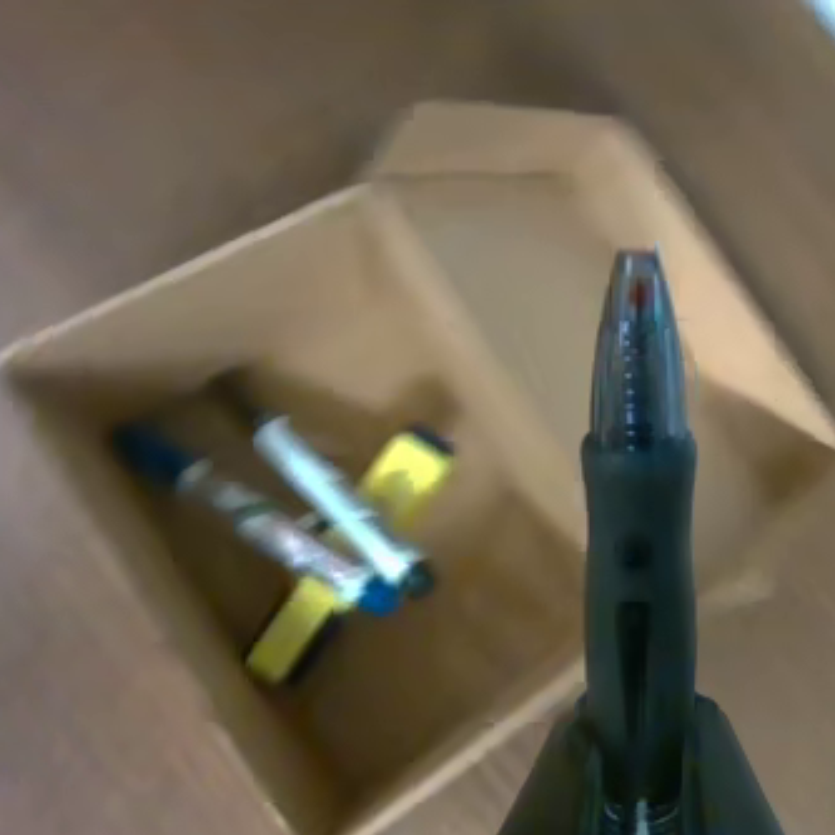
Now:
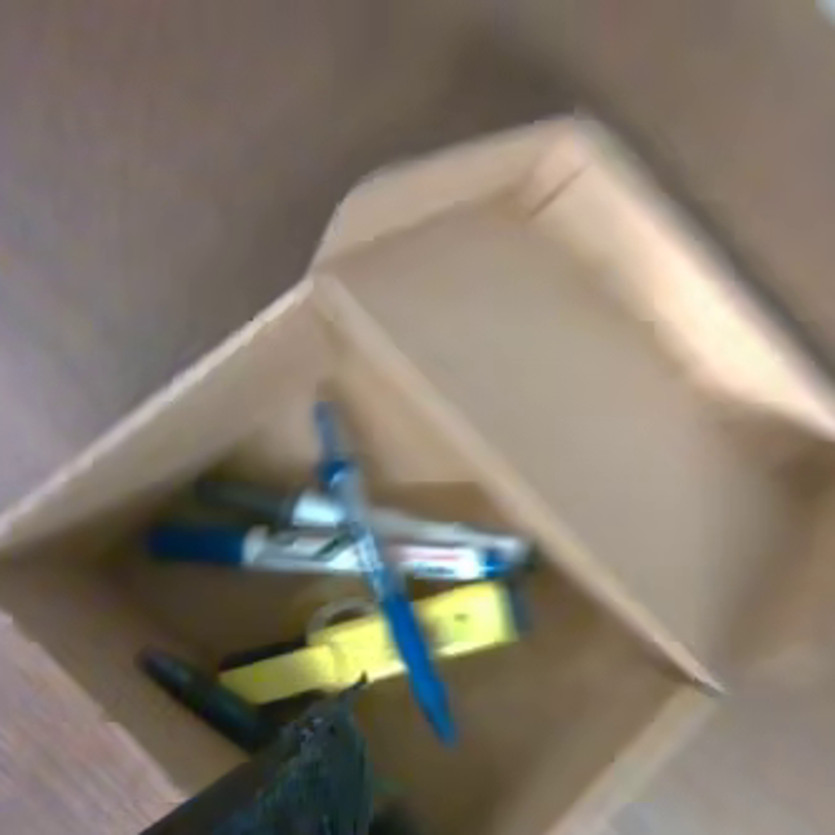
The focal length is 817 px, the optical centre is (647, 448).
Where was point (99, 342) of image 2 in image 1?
[144, 255]
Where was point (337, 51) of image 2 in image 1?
[392, 33]
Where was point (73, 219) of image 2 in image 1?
[138, 147]
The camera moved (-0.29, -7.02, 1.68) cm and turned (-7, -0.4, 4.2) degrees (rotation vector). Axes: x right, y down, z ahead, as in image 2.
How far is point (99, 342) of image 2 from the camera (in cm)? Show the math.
Match in image 1: (144, 255)
Lens distortion: small
Corrected for the turn = (144, 255) rotated by (7, 0.4, -4.2) degrees = (118, 186)
Disparity in y = 186 − 342 = -156 px
Pixels from centre = 186 − 448 = -262 px
Depth = (focal length × move down − pixels from centre × move ahead) ÷ disparity = (817 × (-7.02) − (-262) × 1.68) ÷ (-156) = (-5735.34 − (-440.16)) ÷ (-156) = -5295.18 ÷ (-156) = 33.9 cm
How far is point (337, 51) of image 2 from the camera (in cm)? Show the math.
Match in image 1: (392, 33)
Lens distortion: small
Corrected for the turn = (392, 33) rotated by (7, 0.4, -4.2) degrees = (344, -79)
Disparity in y = -79 − 51 = -130 px
Pixels from centre = -79 − 448 = -527 px
Depth = (focal length × move down − pixels from centre × move ahead) ÷ disparity = (817 × (-7.02) − (-527) × 1.68) ÷ (-130) = (-5735.34 − (-885.36)) ÷ (-130) = -4849.98 ÷ (-130) = 37.3 cm
